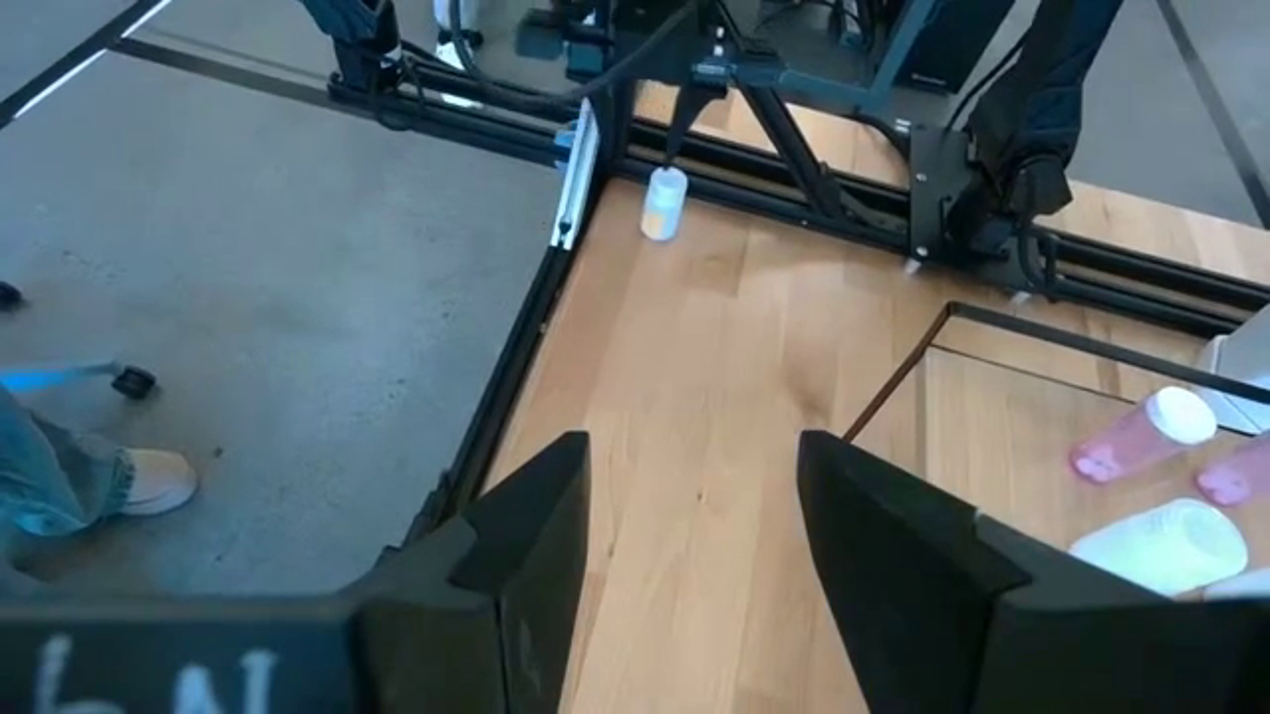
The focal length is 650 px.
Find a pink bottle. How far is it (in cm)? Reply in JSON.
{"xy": [1171, 423], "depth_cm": 28.8}
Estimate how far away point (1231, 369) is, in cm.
53.6
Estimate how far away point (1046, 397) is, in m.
0.363
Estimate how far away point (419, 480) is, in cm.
123.2
